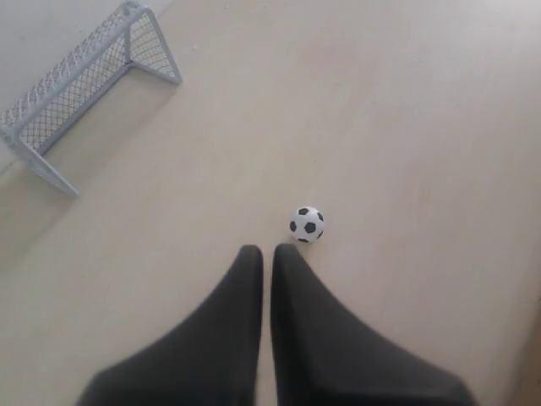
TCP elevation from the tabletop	274 millimeters
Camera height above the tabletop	392 millimeters
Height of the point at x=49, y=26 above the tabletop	95 millimeters
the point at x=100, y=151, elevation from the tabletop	0 millimeters
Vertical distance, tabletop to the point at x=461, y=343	0 millimeters
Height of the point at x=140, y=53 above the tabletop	16 millimeters
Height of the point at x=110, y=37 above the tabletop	124 millimeters
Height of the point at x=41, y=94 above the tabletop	122 millimeters
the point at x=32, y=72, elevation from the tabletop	66 millimeters
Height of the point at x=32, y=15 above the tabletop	118 millimeters
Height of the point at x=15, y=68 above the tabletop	84 millimeters
